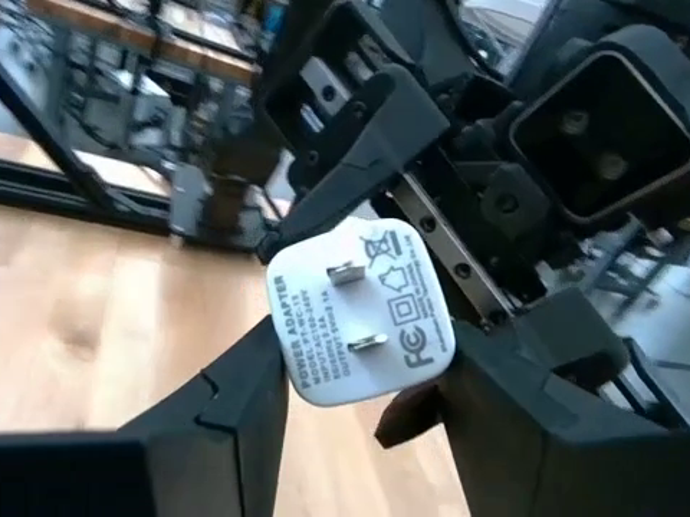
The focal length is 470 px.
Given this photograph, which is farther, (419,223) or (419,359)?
(419,223)

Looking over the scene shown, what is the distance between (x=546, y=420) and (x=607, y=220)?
4.72 inches

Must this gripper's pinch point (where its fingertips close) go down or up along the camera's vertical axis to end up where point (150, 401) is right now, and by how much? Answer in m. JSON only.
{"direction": "down", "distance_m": 0.098}

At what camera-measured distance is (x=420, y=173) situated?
167 millimetres

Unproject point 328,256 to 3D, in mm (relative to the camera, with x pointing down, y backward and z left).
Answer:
(0, -90, 3)

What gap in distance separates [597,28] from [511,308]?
0.403 feet

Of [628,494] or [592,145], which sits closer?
[628,494]

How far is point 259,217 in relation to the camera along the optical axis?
63.5cm

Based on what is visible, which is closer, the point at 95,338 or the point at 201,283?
the point at 95,338

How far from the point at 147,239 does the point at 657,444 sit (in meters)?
0.576

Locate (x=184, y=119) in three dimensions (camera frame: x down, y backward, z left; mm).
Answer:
(-843, -2778, 976)

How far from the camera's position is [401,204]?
16.5 centimetres

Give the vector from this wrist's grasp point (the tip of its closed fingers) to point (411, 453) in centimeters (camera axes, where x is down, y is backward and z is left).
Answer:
(16.5, -33.1, -5.7)

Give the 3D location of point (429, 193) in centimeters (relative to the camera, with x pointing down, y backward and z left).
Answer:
(-2.3, -16.7, -3.0)

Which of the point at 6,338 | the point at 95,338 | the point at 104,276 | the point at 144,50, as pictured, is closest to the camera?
the point at 6,338

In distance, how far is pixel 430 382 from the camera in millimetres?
105

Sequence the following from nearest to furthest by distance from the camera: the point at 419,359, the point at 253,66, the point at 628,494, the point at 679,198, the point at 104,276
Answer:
the point at 628,494 < the point at 419,359 < the point at 679,198 < the point at 104,276 < the point at 253,66

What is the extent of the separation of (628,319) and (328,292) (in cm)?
400.5

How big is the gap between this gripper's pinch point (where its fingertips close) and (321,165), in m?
0.076

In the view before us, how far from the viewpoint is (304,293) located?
8.9cm

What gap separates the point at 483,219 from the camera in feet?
0.540

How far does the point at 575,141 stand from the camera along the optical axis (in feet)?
0.514

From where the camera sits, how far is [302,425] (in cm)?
41.4

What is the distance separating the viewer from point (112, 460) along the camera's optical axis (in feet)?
0.112

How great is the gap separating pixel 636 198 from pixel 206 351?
1.256ft

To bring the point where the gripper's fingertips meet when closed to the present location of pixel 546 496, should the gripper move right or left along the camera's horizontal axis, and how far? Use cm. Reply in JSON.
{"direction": "right", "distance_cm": 2.1}
